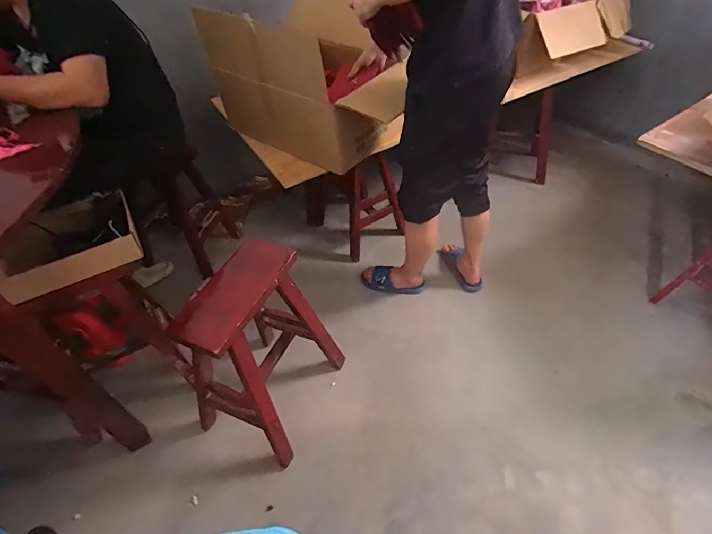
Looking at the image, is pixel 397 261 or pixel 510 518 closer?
pixel 510 518

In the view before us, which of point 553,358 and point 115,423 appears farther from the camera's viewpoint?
point 553,358

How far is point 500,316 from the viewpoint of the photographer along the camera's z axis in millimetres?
1579

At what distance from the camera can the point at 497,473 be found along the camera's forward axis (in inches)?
46.58

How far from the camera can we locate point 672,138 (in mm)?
1350

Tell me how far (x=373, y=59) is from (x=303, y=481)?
1353 mm

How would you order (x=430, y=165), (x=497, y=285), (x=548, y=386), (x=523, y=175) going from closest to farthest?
(x=430, y=165) → (x=548, y=386) → (x=497, y=285) → (x=523, y=175)

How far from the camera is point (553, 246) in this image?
6.250 ft

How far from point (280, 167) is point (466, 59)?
697 mm

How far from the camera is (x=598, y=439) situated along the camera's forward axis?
1221 millimetres

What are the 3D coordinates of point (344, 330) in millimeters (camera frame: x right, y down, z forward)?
(-45, 243, 1527)

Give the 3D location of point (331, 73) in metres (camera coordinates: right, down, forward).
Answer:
(-0.085, -0.667, 1.389)

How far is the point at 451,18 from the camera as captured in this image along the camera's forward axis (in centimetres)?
89.8

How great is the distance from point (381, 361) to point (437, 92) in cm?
90.3

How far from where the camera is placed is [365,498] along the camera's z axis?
1.15m

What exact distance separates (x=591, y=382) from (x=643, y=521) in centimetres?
40.6

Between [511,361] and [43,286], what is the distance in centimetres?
145.1

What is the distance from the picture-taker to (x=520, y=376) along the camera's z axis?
1.40m

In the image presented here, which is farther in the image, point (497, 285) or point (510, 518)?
point (497, 285)

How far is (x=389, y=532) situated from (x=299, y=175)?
111.9 cm

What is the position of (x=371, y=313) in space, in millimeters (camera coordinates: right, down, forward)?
(62, 185, 1605)

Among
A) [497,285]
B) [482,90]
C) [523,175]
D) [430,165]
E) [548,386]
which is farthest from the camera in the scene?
[523,175]

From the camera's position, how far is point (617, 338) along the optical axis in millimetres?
1474
